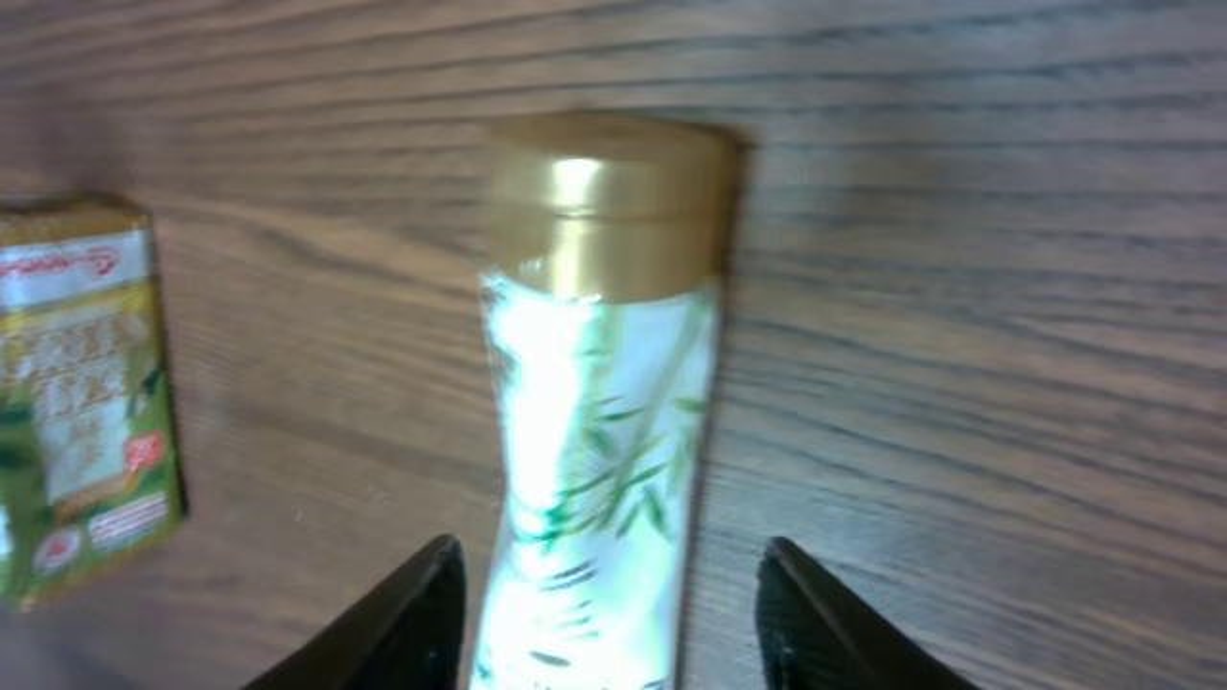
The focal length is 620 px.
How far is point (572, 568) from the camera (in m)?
0.15
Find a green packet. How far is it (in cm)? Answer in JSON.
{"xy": [91, 491], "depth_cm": 22.2}
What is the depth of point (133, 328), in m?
0.22
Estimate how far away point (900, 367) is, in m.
0.14
